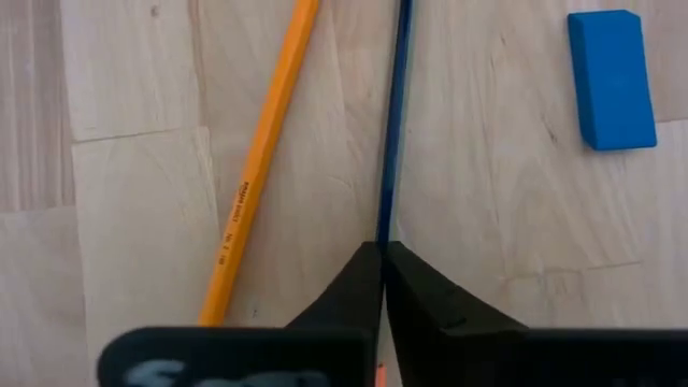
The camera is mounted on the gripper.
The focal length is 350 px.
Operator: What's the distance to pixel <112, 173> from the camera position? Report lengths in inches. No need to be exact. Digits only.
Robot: 5
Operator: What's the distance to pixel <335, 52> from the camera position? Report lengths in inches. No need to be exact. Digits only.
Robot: 5
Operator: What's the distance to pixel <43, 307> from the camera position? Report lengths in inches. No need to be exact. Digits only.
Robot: 5
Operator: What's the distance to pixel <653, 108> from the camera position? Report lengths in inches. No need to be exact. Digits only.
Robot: 5
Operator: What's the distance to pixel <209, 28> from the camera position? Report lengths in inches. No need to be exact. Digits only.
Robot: 5
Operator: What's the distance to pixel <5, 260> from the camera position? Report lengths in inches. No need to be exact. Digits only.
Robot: 5
